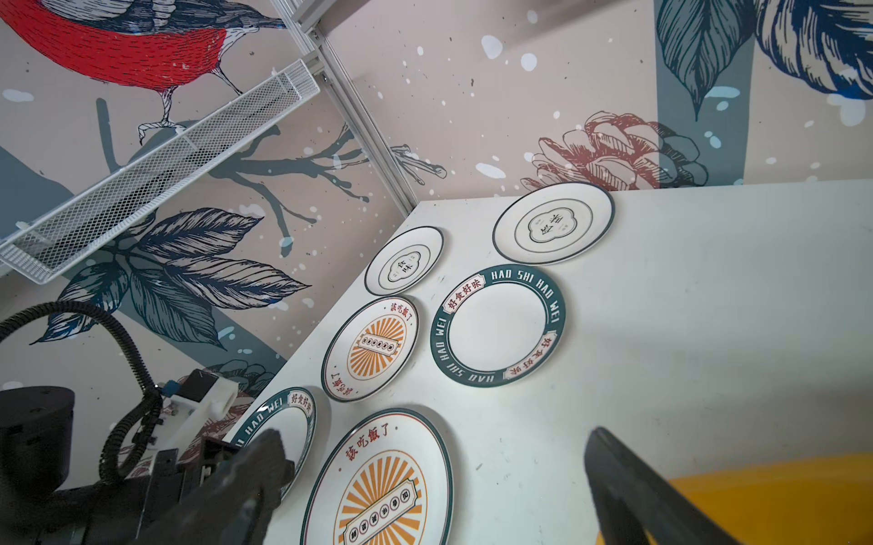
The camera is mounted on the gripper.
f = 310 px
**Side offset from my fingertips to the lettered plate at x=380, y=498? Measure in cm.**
From here, 6.0 cm to the left.

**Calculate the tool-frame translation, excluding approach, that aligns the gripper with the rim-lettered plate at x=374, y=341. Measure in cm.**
You'd move 10.1 cm to the left and 23.4 cm down.

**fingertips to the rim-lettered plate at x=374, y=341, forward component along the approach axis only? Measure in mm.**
Still 335 mm.

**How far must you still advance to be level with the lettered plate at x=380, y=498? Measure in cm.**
Estimated 12.8 cm.

